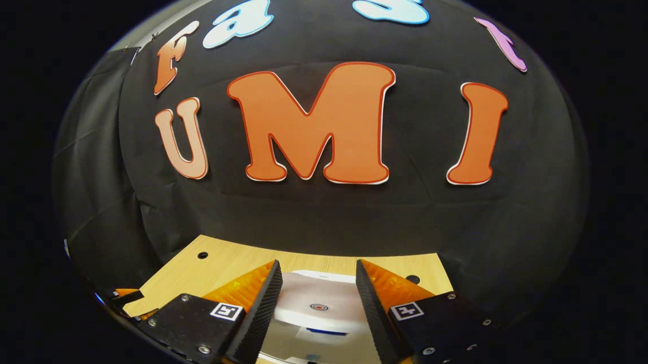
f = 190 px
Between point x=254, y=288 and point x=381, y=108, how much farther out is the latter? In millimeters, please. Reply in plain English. 229 mm behind.
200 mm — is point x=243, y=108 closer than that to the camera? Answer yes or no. no
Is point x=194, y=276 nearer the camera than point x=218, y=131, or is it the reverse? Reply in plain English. Closer: point x=218, y=131
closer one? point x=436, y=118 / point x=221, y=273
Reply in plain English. Closer: point x=436, y=118
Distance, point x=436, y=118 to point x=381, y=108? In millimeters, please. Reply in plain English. approx 125 mm
